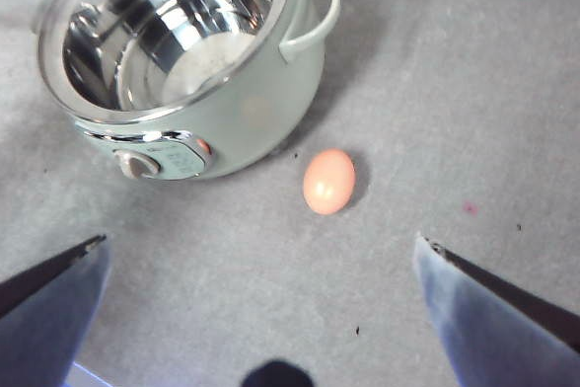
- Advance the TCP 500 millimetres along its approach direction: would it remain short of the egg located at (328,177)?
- no
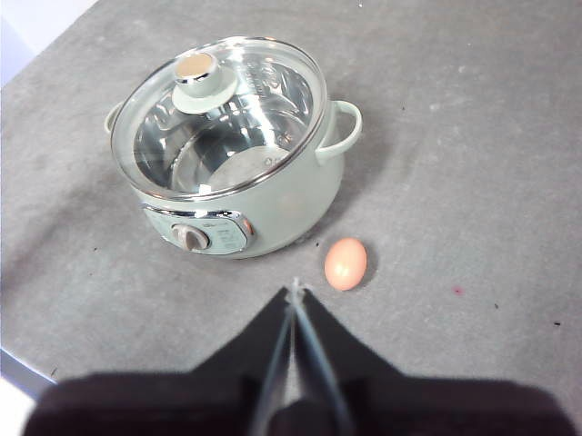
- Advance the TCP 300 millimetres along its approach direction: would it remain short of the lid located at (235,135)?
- yes
